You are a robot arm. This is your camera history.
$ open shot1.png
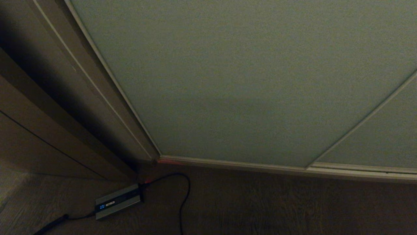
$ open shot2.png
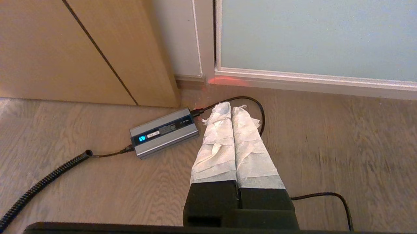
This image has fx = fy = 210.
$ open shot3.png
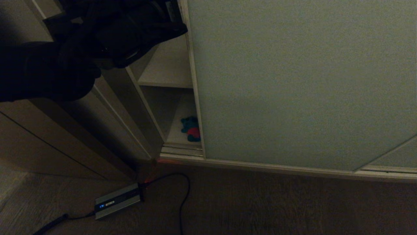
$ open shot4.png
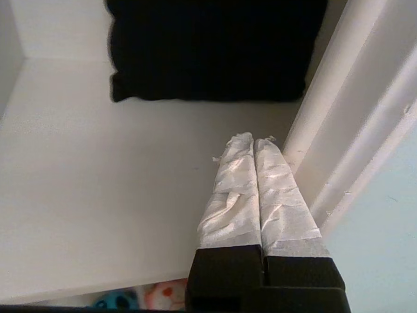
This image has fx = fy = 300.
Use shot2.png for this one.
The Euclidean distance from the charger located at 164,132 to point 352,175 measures 621 millimeters.
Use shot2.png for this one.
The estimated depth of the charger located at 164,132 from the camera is 699 millimeters.
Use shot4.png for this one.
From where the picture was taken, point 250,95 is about 645 millimeters away.
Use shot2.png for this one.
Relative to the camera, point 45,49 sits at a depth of 542 millimeters.
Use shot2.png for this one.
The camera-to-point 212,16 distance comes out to 564 millimeters.
